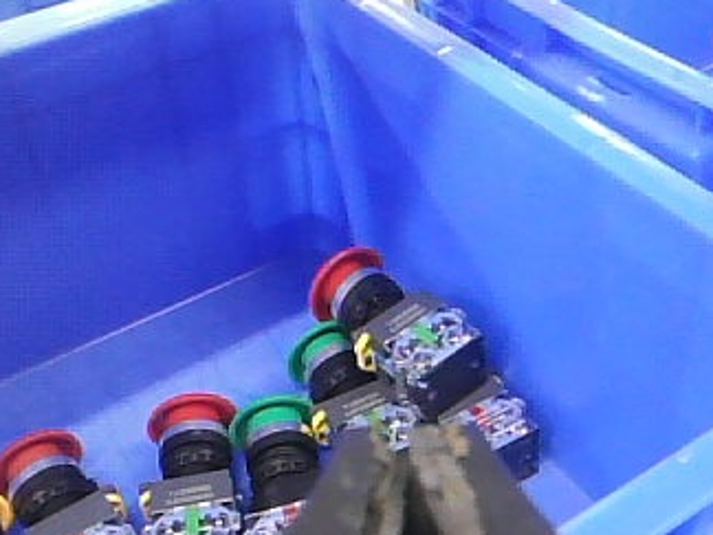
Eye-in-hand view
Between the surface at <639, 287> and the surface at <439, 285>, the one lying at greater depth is the surface at <439, 285>.
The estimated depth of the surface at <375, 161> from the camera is 481 mm.
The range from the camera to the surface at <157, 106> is 475 mm.
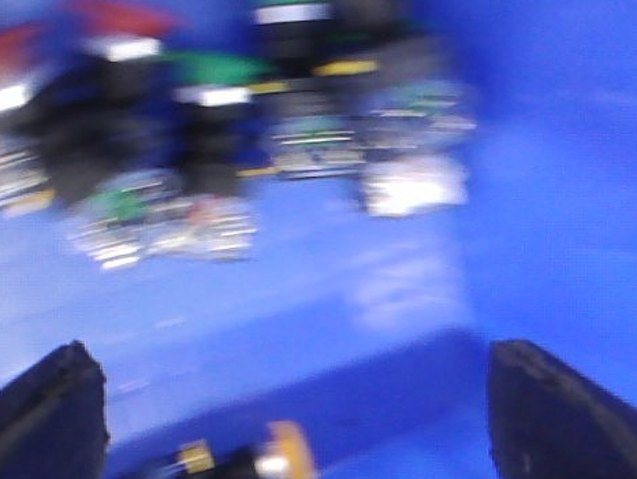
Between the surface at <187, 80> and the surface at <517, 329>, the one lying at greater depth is the surface at <517, 329>.
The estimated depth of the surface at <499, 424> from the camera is 110 mm.
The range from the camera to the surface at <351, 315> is 305 mm.
